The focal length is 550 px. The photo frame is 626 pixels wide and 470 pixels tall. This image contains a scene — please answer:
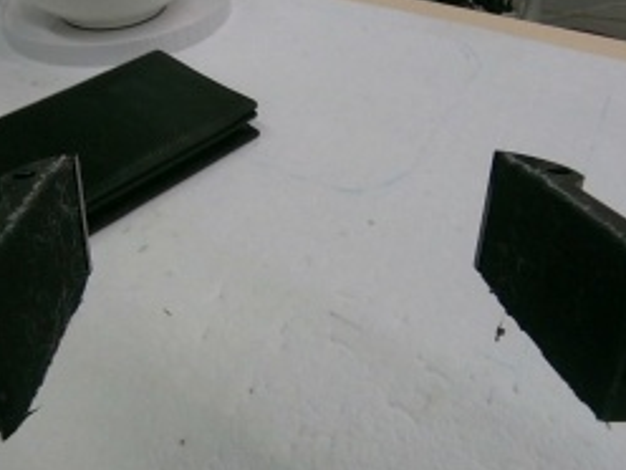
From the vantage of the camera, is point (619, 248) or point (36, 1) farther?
point (36, 1)

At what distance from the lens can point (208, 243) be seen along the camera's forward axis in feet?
0.753

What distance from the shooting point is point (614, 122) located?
30.4cm

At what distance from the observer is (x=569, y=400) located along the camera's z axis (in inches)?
7.45

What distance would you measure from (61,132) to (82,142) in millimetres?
14

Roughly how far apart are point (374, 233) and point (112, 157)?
12.1cm

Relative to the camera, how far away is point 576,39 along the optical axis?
372mm

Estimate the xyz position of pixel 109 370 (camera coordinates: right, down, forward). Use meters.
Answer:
(-0.071, 0.047, 0.185)

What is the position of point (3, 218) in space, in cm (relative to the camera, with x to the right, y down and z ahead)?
(-4.7, -0.2, 7.8)

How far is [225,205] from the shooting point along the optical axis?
0.809 ft

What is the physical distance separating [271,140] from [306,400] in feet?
0.478

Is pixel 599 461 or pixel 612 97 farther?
pixel 612 97

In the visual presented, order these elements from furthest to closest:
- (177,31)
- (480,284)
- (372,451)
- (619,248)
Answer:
(177,31) → (480,284) → (372,451) → (619,248)

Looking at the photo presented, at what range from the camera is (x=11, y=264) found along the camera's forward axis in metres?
0.076

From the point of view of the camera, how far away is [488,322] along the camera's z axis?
0.209 m

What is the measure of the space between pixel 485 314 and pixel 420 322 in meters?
0.025

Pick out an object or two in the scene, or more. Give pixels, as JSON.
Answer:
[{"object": "case", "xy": [44, 147]}]

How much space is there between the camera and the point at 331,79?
330 millimetres
